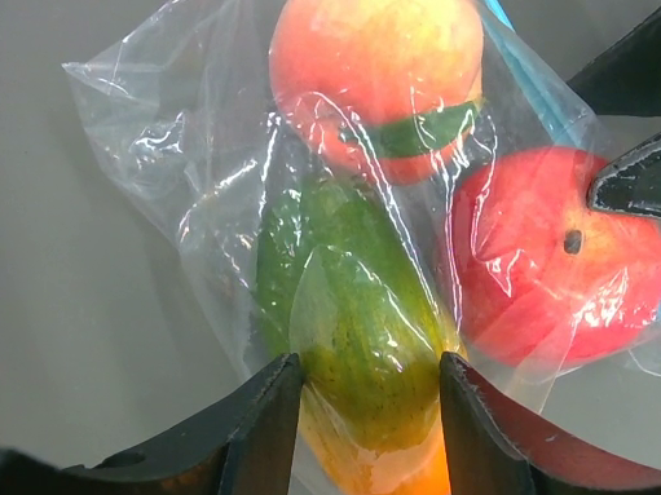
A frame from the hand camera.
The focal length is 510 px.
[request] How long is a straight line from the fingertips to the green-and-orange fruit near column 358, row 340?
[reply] 0.9 centimetres
